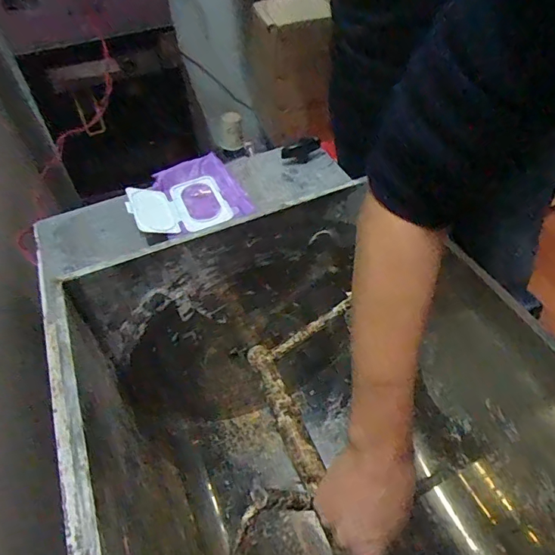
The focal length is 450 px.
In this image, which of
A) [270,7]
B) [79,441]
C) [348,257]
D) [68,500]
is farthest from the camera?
[270,7]

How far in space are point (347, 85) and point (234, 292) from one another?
31.1 cm

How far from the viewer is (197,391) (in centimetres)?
69.4

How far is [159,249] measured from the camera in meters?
0.461

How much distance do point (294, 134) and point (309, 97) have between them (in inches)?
4.30

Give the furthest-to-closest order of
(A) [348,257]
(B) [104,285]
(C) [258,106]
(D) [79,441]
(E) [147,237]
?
(C) [258,106] → (A) [348,257] → (E) [147,237] → (B) [104,285] → (D) [79,441]

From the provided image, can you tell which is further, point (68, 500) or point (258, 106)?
point (258, 106)

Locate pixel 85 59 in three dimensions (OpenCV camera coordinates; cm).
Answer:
(-37.0, -42.0, 86.8)

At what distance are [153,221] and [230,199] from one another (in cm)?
10.3

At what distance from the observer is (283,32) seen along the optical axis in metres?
1.005

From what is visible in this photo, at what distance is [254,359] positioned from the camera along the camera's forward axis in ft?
2.104

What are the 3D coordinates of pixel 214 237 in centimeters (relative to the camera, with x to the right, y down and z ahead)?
(-6.7, -4.2, 47.8)

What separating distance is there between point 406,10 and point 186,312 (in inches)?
17.69

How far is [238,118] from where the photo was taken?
1240 mm

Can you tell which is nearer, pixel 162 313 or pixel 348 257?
pixel 162 313

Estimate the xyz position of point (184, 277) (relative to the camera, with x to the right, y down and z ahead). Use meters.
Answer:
(-0.104, 0.000, 0.500)

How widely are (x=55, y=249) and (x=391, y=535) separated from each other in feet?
1.559

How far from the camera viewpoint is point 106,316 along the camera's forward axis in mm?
490

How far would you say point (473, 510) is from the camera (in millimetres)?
561

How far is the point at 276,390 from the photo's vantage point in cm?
60.4

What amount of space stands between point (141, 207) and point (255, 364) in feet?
0.868

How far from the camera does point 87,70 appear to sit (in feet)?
2.822

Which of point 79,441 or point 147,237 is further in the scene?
point 147,237
